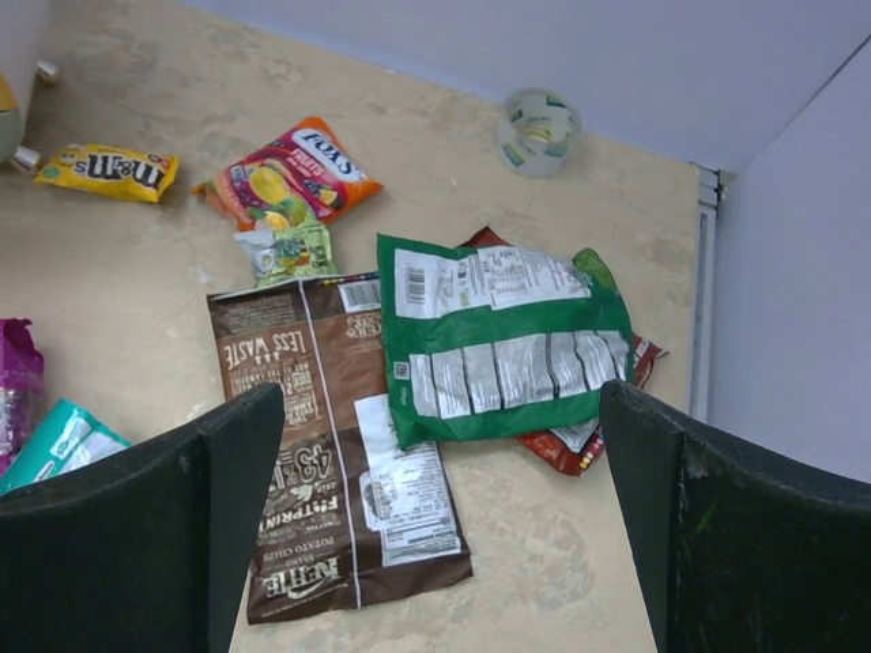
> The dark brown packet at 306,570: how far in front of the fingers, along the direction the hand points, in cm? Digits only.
2.8
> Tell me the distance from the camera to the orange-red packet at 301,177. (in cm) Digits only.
52.6
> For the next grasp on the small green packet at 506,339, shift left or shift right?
right
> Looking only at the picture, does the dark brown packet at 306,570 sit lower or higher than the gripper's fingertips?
lower
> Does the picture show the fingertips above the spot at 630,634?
yes
